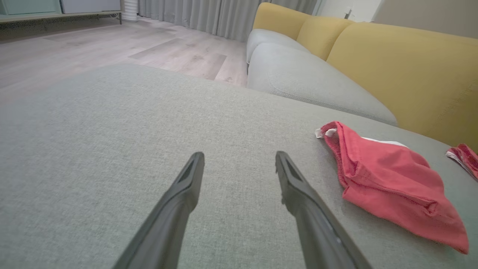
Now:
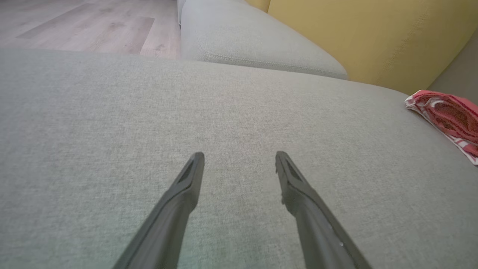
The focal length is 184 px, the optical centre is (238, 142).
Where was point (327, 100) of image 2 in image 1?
[371, 135]
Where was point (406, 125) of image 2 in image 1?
[440, 166]
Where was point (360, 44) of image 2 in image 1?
[413, 98]
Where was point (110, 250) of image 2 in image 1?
[246, 172]
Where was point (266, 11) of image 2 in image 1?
[325, 60]
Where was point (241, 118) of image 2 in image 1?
[307, 133]
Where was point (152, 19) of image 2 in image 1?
[225, 56]
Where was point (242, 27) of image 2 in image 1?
[305, 73]
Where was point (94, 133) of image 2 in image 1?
[230, 124]
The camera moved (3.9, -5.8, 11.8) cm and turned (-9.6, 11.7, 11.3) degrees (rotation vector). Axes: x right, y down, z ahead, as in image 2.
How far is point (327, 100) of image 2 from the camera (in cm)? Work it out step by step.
Same point in image 1: (371, 135)
Lens distortion: small
With the camera's turn undone = (371, 135) rotated by (9.6, -11.7, -11.3) degrees = (317, 86)
Disparity in y = 86 − 100 = -14 px
Pixels from centre = 86 − 142 = -56 px
Depth = (focal length × move down − pixels from centre × move ahead) / disparity = (184 × (-5.8) − (-56) × 11.8) / (-14) = (-1067.2 − (-660.8)) / (-14) = -406.4 / (-14) = 29.0 cm
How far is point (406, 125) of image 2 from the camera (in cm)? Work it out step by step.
Same point in image 1: (440, 166)
Lens distortion: too large to triangulate
Depth by eye ≈ 29.0 cm
